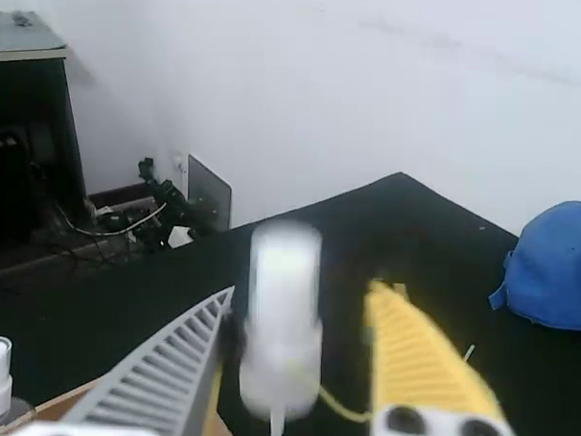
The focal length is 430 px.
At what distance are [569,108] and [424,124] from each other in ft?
0.704

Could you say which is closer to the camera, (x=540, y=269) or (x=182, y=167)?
(x=540, y=269)

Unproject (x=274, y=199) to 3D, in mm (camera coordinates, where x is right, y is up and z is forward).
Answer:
(-41, 47, 1131)

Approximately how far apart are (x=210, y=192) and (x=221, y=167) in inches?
5.55

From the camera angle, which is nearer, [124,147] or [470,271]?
[470,271]

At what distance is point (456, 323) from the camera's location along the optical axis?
1.706 feet

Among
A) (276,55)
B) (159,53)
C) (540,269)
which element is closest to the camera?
(540,269)

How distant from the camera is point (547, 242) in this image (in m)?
0.506

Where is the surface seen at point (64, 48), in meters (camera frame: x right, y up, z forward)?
(-0.728, 0.547, 1.397)

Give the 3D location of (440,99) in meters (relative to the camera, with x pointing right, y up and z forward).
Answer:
(0.237, 0.188, 0.693)

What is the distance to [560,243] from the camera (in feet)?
1.633

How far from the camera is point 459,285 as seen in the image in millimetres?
577

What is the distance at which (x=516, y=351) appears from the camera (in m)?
0.489

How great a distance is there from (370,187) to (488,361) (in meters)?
0.352

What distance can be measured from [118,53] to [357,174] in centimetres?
109.2

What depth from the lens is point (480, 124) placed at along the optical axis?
2.156ft

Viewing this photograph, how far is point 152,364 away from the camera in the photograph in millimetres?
91

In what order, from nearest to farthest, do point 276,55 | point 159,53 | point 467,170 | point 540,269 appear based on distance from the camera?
point 540,269 → point 467,170 → point 276,55 → point 159,53

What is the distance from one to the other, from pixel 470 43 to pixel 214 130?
31.16 inches

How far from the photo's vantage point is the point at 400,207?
0.704 meters

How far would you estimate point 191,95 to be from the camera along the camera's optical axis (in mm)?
1300

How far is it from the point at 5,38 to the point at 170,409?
67.96 inches

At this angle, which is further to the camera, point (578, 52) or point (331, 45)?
point (331, 45)
